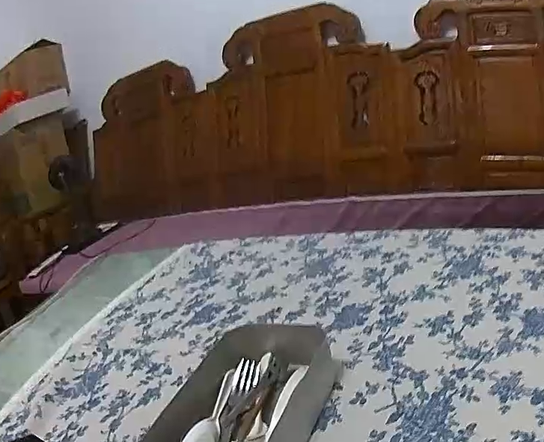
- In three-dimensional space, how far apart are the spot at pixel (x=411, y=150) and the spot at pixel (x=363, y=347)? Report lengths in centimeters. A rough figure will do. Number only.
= 102
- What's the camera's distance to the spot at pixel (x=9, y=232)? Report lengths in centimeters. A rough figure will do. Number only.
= 175
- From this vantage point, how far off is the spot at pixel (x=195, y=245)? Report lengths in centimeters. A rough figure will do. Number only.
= 100
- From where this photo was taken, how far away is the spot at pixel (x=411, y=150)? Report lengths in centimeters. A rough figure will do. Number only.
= 138
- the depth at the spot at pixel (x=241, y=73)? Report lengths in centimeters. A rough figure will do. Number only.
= 167
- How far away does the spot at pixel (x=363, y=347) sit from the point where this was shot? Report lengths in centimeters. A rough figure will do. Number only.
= 49
